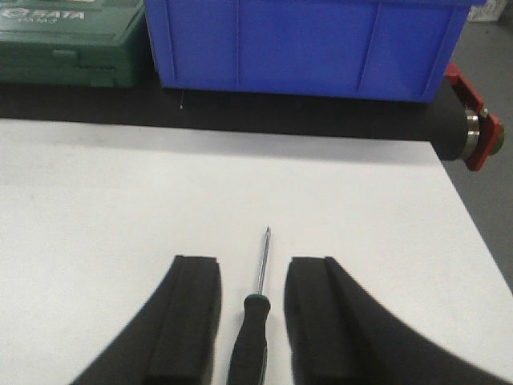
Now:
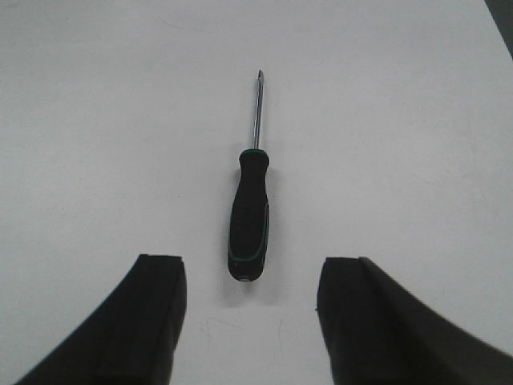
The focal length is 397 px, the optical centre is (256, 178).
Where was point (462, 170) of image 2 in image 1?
[444, 334]
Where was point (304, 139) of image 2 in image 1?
hidden
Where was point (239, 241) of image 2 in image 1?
[237, 381]
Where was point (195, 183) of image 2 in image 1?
hidden
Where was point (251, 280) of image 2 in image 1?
out of view
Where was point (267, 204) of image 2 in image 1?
[266, 348]
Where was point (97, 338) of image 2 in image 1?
on the gripper
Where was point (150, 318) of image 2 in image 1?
on the gripper
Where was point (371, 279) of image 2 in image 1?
on the gripper
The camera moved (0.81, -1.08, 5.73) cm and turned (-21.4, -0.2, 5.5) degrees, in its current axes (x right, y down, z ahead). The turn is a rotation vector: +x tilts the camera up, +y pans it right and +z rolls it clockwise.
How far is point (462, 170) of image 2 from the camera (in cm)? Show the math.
Match in image 1: (444, 334)
Lens distortion: small
With the camera's turn undone = (444, 334) rotated by (21.4, 0.2, -5.5) degrees = (440, 161)
Disparity in x = 440 - 462 = -22 px
Pixels from centre = 440 - 256 = 184 px
Depth = (focal length * move right - pixels from centre * move ahead) / disparity = (397 * 0.81 - 184 * 5.73) / (-22) = (321.57 - 1054.32) / (-22) = -732.75 / (-22) = 33.3 cm
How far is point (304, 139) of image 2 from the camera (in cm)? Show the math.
Match in image 1: hidden, so can't triangulate
Depth by eye ~ 35.6 cm
